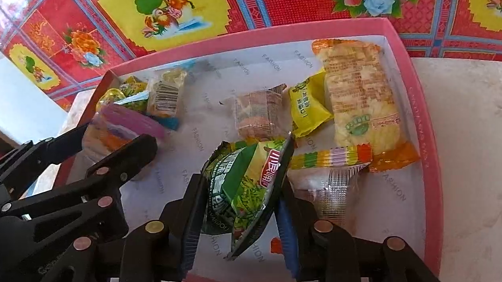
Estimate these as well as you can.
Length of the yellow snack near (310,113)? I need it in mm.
Approx. 32mm.

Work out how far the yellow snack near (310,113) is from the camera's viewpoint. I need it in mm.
Approx. 142mm.

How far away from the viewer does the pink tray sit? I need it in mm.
Approx. 150mm.

